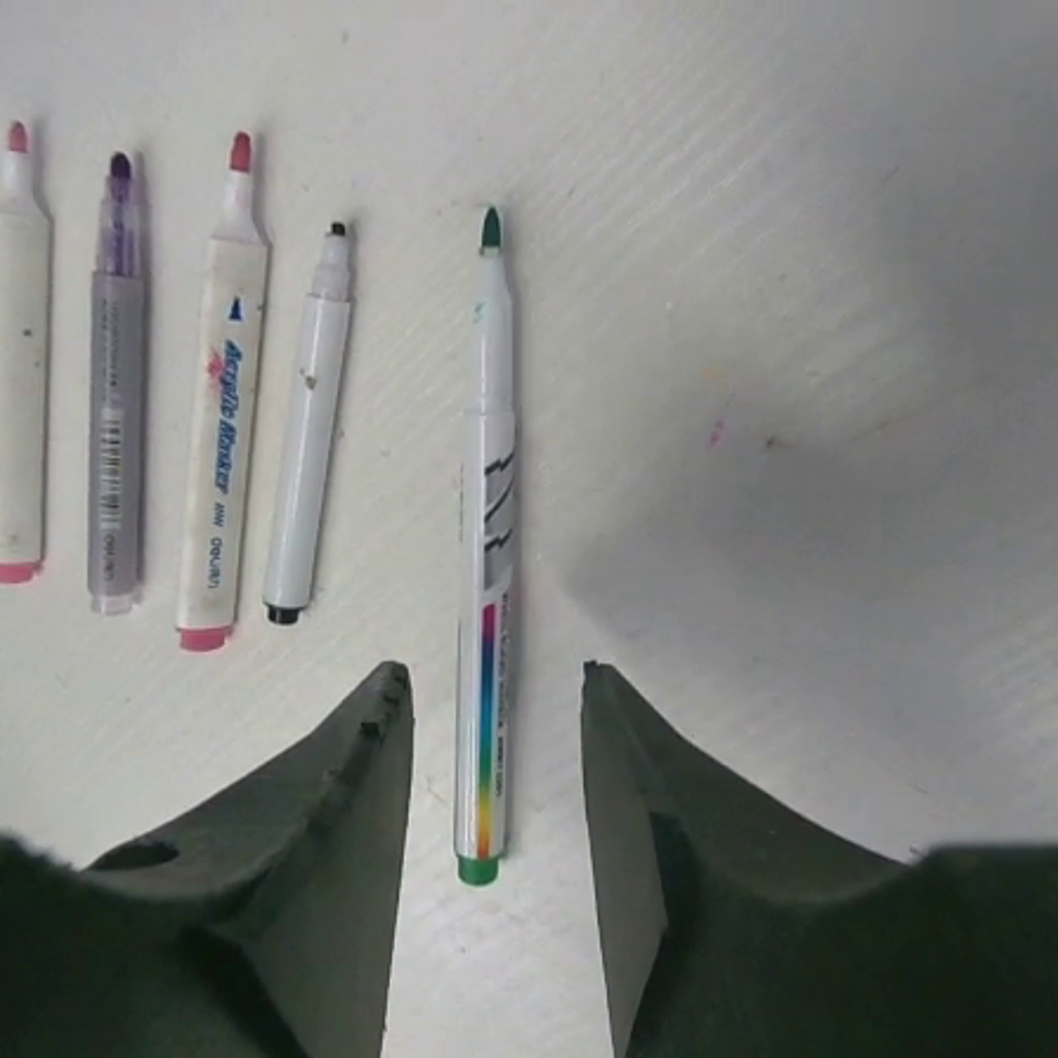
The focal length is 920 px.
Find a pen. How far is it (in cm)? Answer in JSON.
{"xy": [490, 412], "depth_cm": 17.3}
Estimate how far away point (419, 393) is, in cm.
18.4
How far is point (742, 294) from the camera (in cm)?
15.4
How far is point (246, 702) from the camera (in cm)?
22.3
